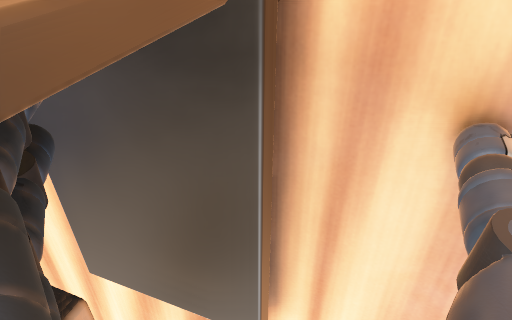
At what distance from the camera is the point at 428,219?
0.161 meters

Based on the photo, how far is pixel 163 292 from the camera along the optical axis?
0.237 metres

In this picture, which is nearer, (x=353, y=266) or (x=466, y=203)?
(x=466, y=203)

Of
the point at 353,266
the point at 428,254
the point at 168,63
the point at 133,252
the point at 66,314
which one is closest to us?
the point at 66,314

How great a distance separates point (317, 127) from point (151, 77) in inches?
2.74

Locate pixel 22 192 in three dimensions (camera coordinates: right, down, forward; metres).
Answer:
(-0.061, 0.008, 0.098)

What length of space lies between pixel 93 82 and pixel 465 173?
0.470ft

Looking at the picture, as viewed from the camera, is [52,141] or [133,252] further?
[133,252]

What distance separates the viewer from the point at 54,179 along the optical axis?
21.2 centimetres

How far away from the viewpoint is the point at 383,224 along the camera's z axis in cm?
17.1

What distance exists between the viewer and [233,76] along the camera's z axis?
13.0 cm

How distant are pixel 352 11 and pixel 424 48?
27mm

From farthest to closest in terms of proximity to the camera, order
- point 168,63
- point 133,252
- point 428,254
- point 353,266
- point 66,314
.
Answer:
1. point 133,252
2. point 353,266
3. point 428,254
4. point 168,63
5. point 66,314

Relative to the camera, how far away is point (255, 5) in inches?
4.47

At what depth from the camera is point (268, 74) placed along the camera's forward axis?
131 millimetres

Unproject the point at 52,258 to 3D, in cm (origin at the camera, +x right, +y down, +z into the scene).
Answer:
(-18.0, 8.7, 33.0)

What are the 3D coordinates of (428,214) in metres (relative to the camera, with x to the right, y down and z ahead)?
(0.073, 0.023, 0.159)

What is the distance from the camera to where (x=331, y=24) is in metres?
0.131

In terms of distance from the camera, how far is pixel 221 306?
0.720 feet

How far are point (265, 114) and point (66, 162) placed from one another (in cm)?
12.1

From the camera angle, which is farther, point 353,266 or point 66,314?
point 353,266

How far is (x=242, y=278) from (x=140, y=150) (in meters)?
0.084

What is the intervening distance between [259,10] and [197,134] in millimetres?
57
